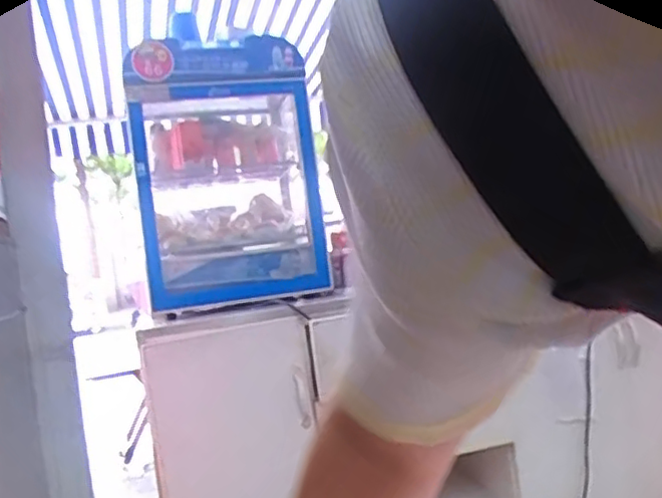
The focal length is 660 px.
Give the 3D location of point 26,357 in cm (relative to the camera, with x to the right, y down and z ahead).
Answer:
(-42.2, 15.1, 91.4)

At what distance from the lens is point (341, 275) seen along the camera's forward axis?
189.4cm

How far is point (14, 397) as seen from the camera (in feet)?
2.923

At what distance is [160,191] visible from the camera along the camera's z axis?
6.138 ft

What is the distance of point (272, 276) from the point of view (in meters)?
1.849

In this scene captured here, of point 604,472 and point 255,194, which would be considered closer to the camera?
point 604,472

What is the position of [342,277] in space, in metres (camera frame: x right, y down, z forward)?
(0.033, 0.082, 1.896)

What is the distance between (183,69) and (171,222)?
43.5 centimetres

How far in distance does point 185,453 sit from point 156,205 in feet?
2.313

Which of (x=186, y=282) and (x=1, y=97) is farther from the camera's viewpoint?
(x=186, y=282)

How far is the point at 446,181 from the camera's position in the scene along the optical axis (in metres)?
0.217

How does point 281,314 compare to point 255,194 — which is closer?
point 281,314

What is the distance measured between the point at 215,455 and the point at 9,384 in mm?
737

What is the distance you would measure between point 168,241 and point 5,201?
0.934m

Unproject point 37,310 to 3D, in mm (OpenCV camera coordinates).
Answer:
(-430, 91, 966)

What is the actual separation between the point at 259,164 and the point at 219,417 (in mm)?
904

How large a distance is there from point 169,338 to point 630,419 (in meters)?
1.170

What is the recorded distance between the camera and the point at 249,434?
1.602 m

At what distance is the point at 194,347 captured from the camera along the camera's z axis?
1.477m

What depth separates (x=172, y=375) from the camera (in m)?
1.450

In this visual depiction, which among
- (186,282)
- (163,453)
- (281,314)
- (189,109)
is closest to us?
(163,453)

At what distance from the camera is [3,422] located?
87.0 centimetres

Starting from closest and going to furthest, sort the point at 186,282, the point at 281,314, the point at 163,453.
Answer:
the point at 163,453 < the point at 281,314 < the point at 186,282
